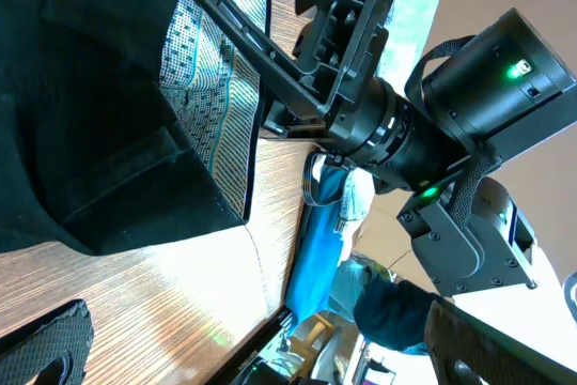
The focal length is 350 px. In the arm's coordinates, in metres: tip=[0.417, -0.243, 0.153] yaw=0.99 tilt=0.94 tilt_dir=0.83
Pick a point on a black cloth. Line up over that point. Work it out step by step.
Black cloth: at (60, 160)
Where the gripper would land: (5, 153)
Offset right in the image ≈ 0.023 m
Offset up in the image ≈ -0.013 m
Image right, in the arm's axes = (cos(yaw), sin(yaw)) = (cos(0.99), sin(0.99)) = (0.549, 0.836)
Image up, in the arm's axes = (-sin(yaw), cos(yaw)) = (-0.836, 0.549)
Move = offset right * image right + offset up * image up = 0.023 * (0.549, 0.836) + (-0.013) * (-0.836, 0.549) = (0.023, 0.012) m
Goal = tip + move = (0.417, -0.243) + (0.023, 0.012) = (0.440, -0.231) m
Length of the move = sqrt(0.023^2 + 0.012^2) = 0.026 m
Lined up already (within 0.02 m)? 0.026 >= 0.02, so no
